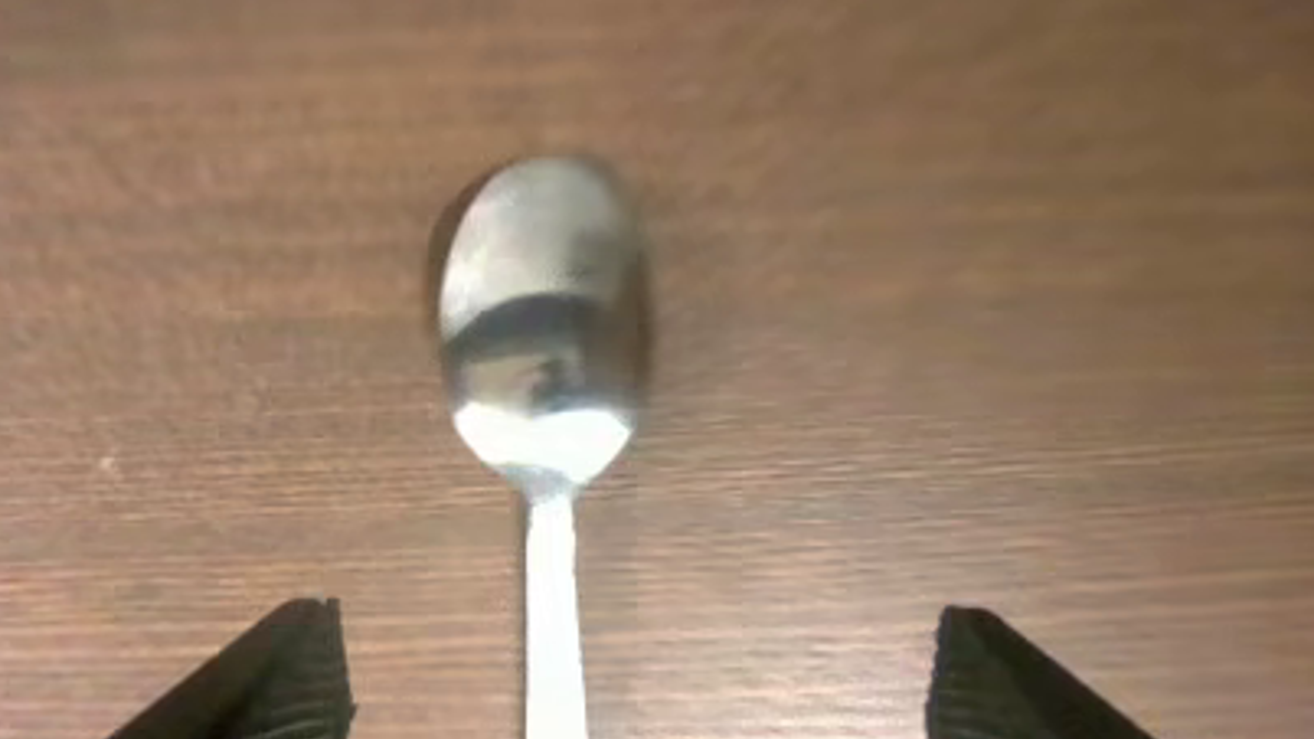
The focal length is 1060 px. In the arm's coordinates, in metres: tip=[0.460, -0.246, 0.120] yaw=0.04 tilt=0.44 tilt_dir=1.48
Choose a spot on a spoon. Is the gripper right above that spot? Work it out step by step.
Spoon: pixel (540, 315)
Going straight down, the gripper lands at: (595, 452)
Error right in the image ≈ -0.011 m
Error up in the image ≈ 0.026 m
Image right, in the arm's axes = (cos(yaw), sin(yaw)) = (cos(0.04), sin(0.04)) = (0.999, 0.040)
Image up, in the arm's axes = (-sin(yaw), cos(yaw)) = (-0.040, 0.999)
Move = error right × image right + error up × image up = -0.011 × (0.999, 0.040) + 0.026 × (-0.040, 0.999) = (-0.012, 0.026) m
Target = tip + move = (0.460, -0.246) + (-0.012, 0.026) = (0.448, -0.220) m
Length of the move = √((-0.012)² + 0.026²) = 0.029 m
Lined up (within 0.02 m)? 0.029 ≥ 0.02, so no
